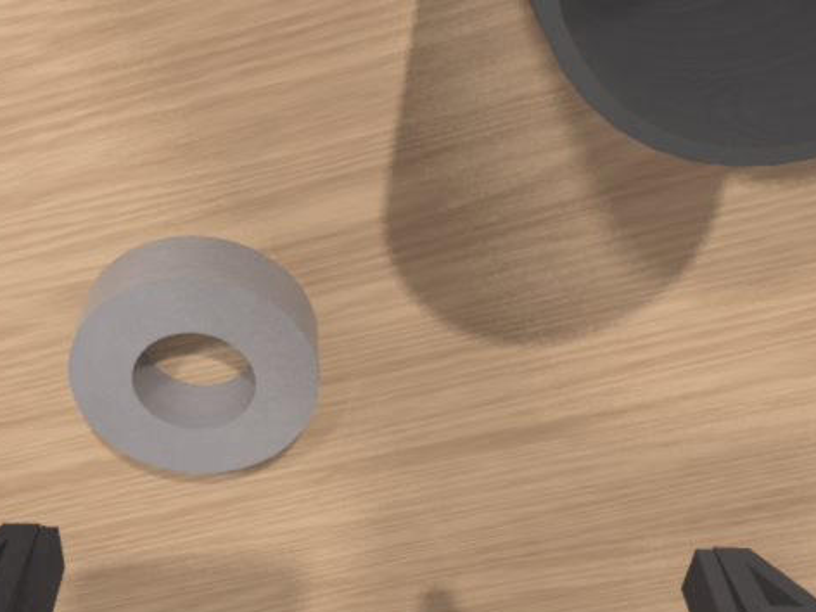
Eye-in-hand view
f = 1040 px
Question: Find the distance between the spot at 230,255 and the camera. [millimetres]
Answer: Around 257 millimeters.

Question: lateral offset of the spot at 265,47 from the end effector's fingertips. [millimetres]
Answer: 21 millimeters to the left.

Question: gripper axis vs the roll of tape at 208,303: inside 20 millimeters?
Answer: No.

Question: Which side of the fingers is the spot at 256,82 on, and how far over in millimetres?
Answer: 23 millimeters to the left.

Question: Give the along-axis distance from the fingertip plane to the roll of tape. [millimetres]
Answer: Around 117 millimeters.

